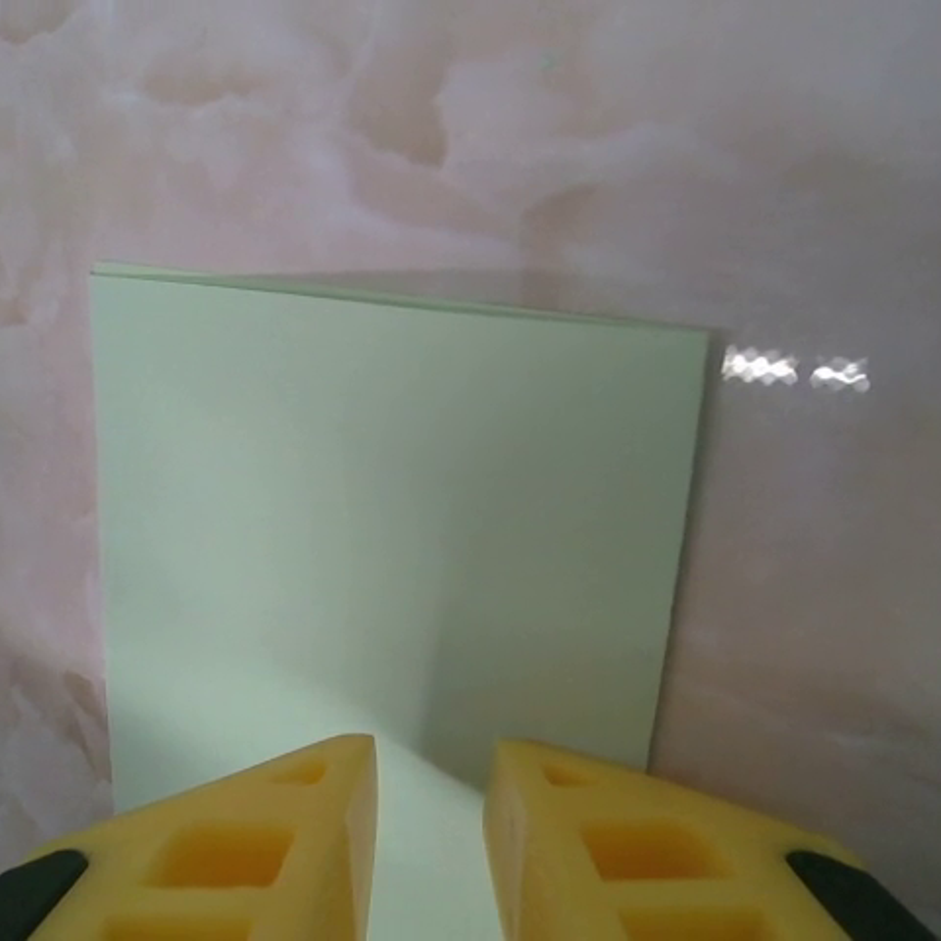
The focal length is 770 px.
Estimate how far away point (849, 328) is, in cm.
6.4
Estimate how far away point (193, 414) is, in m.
0.110
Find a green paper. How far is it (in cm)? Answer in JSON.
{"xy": [406, 508], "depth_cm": 9.2}
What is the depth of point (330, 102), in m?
0.088
